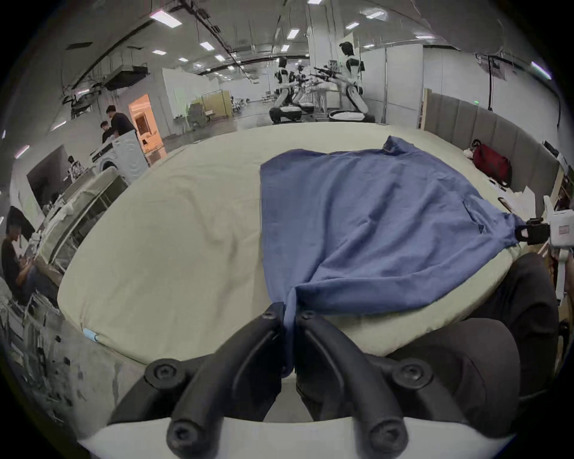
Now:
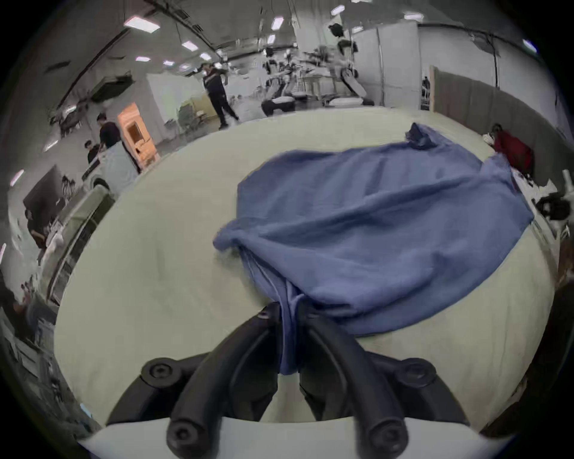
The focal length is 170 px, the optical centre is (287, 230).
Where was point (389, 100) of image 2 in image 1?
[390, 117]
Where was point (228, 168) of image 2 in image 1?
[250, 157]
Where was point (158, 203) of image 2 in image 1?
[191, 176]
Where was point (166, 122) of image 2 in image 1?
[176, 118]
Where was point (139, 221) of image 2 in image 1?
[174, 187]
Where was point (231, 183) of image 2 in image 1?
[254, 166]
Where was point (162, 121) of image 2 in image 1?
[172, 116]
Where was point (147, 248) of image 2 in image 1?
[188, 199]
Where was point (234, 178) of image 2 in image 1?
[256, 163]
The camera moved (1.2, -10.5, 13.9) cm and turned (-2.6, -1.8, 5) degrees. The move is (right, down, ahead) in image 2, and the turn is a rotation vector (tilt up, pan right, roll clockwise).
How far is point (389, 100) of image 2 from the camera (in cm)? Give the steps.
Match in image 1: (390, 117)
Lens distortion: too large to triangulate
Depth ≈ 213.1 cm
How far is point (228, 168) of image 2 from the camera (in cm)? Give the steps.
Match in image 1: (250, 157)
Lens distortion: small
Without the rotation = (250, 157) rotated by (2.6, 1.8, -5) degrees = (248, 152)
Shift in x = 248 − 228 = 20 px
Pixels from centre = 248 − 287 = -39 px
Depth = (focal length × move right − pixels from centre × move ahead) / shift = (170 × 1.2 − (-39) × 13.9) / 20 = (204 − (-542.1)) / 20 = 746.1 / 20 = 37.3 cm
